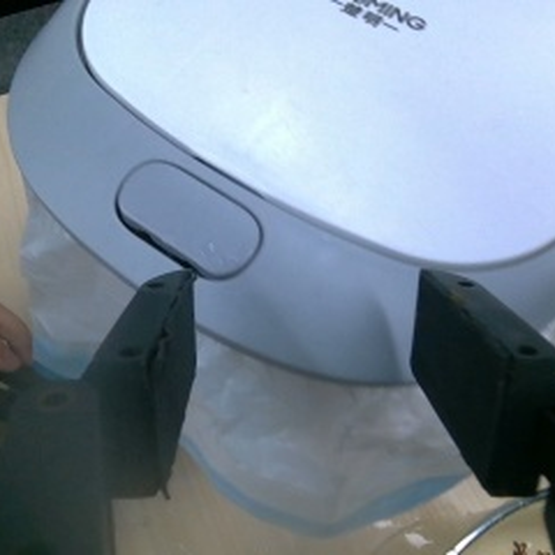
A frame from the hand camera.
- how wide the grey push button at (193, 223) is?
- 2.1 centimeters.
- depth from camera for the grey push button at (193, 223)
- 12.8 centimeters.
